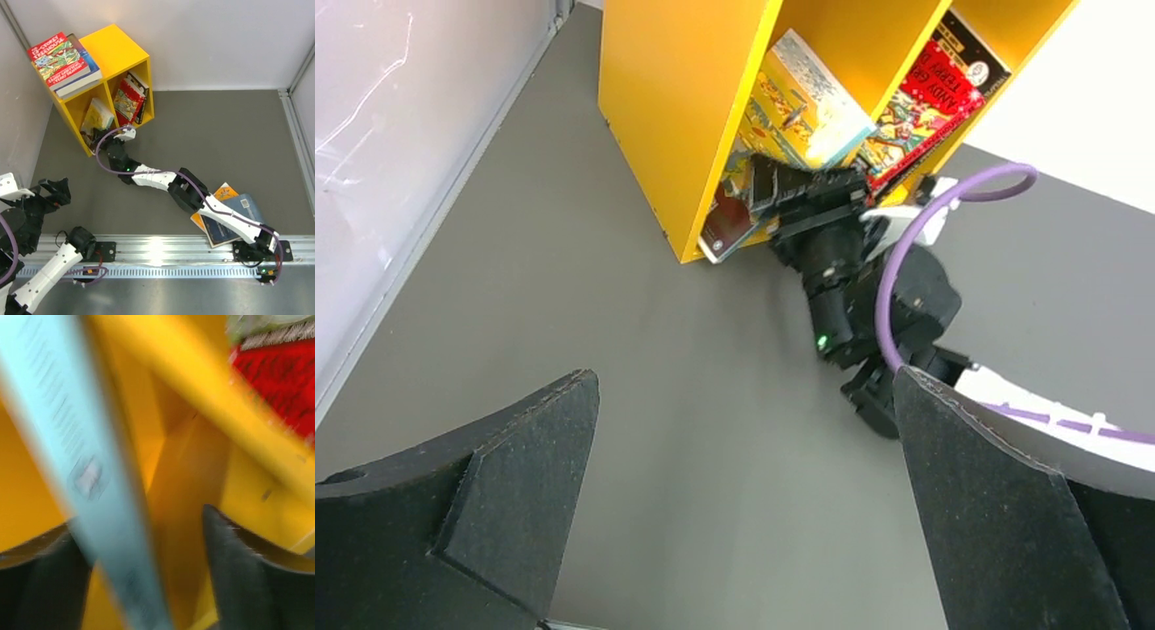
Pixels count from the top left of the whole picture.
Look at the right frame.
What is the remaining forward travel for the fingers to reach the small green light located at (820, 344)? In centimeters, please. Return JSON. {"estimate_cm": 16.9}
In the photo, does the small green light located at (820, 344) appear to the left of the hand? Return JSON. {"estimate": false}
